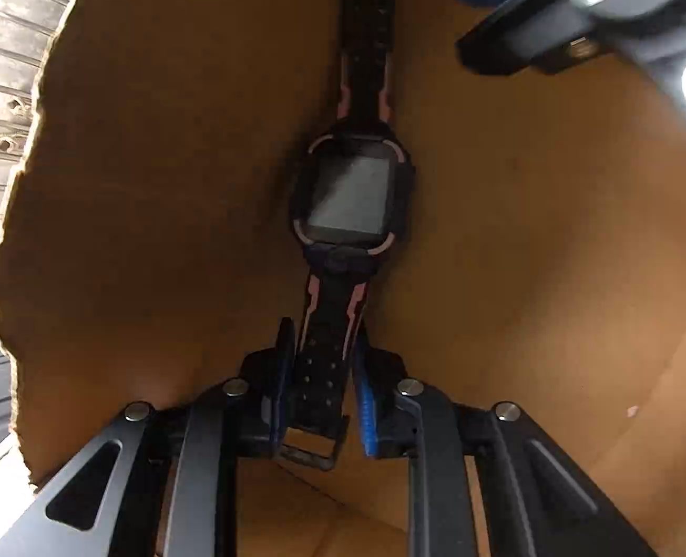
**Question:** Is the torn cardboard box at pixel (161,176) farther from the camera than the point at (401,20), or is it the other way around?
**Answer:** point at (401,20)

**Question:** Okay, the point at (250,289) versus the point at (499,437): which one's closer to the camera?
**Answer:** point at (499,437)

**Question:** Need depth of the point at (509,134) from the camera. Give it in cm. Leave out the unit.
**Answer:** 10.8

